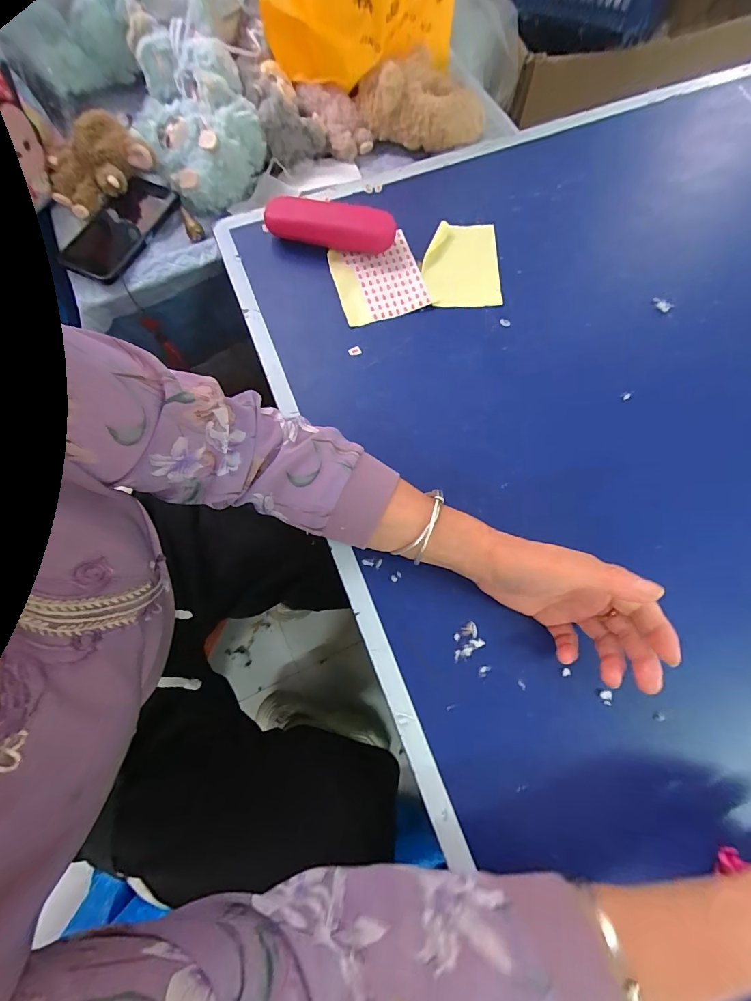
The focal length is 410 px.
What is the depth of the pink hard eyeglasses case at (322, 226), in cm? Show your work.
Edges: (264, 213), (395, 235)
Physical size: about 15.7 cm
Apparent size = sqrt((395 - 264)^2 + (235 - 213)^2) = 133 px
Depth = focal length * physical size / apparent size = 410 * 15.7 / 133 = 48.4 cm
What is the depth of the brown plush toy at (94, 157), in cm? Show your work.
Edges: (128, 129), (59, 204)
Physical size: about 12.6 cm
Apparent size = sqrt((128 - 59)^2 + (204 - 129)^2) = 102 px
Depth = focal length * physical size / apparent size = 410 * 12.6 / 102 = 50.6 cm
